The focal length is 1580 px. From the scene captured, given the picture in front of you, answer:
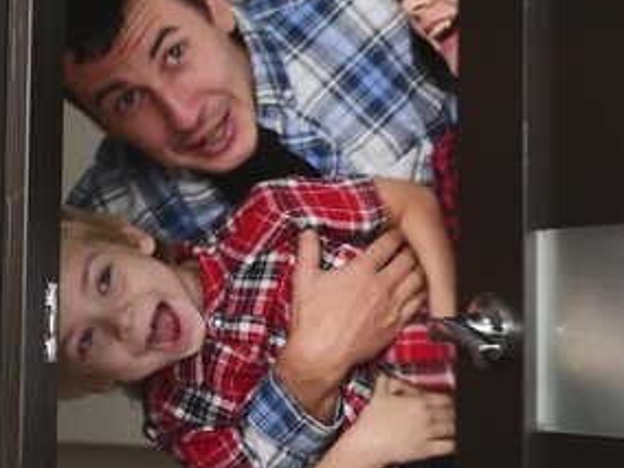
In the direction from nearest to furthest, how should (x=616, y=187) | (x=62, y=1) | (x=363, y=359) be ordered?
(x=616, y=187) < (x=62, y=1) < (x=363, y=359)

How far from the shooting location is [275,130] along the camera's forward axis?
2649 mm

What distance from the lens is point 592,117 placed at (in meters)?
1.35

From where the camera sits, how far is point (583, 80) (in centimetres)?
136

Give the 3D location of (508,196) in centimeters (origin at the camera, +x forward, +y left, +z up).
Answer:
(141, -18, 3)

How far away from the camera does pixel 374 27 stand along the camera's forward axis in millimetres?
2593

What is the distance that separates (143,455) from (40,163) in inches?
87.8

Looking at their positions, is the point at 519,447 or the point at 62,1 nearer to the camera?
the point at 519,447

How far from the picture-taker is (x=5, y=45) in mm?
1601

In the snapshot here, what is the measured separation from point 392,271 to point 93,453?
1.50 meters

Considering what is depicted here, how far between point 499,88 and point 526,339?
0.74 ft

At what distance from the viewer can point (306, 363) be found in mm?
2466

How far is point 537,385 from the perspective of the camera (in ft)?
4.60

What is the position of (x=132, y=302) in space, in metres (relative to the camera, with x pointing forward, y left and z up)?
(2.57, 0.29, -0.11)

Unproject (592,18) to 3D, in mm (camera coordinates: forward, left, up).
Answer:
(1353, -240, 184)

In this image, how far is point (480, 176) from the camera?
1449 mm

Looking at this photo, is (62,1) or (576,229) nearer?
(576,229)

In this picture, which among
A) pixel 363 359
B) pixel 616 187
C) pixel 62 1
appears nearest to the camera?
pixel 616 187

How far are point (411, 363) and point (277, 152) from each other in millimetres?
441

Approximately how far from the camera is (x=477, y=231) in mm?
1450

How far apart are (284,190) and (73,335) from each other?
16.7 inches

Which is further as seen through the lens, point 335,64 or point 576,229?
point 335,64

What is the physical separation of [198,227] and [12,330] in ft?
3.74
